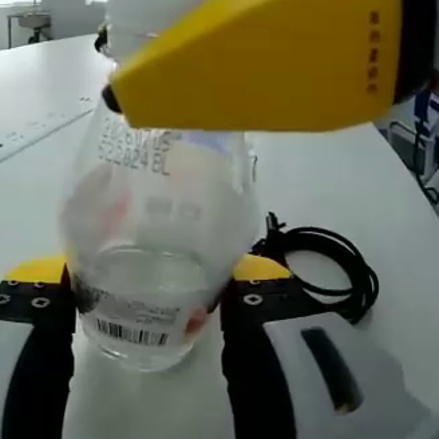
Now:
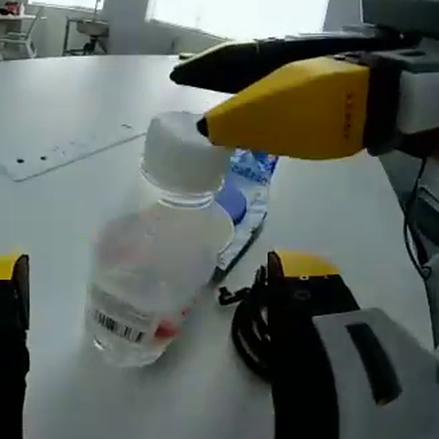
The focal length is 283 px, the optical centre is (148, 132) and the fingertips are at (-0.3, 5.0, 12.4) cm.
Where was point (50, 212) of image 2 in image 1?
[15, 200]
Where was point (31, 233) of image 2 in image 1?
out of view
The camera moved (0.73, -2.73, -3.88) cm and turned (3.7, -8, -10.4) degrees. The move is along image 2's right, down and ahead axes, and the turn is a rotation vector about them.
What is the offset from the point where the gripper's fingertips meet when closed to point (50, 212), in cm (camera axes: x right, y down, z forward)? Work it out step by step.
Match in image 1: (15, 200)
Lens distortion: too large to triangulate
Depth ≈ 28.5 cm
Right of the camera ≈ -10.6 cm
Down from the camera ≈ 8.6 cm
From the fingertips = (right, down, depth) − fingertips = (-10.6, 8.6, 28.5) − (-0.3, 5.0, 12.4) = (-10.3, 3.6, 16.1) cm
Would the fingertips close on that exact spot? no
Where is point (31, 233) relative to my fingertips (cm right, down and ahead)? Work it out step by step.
Match in image 1: out of view, so can't triangulate
Depth ≈ 24.9 cm
Right of the camera ≈ -11.5 cm
Down from the camera ≈ 9.9 cm
From the fingertips = (right, down, depth) − fingertips = (-11.5, 9.9, 24.9) − (-0.3, 5.0, 12.4) = (-11.2, 4.9, 12.5) cm
Would the fingertips close on that exact spot? no
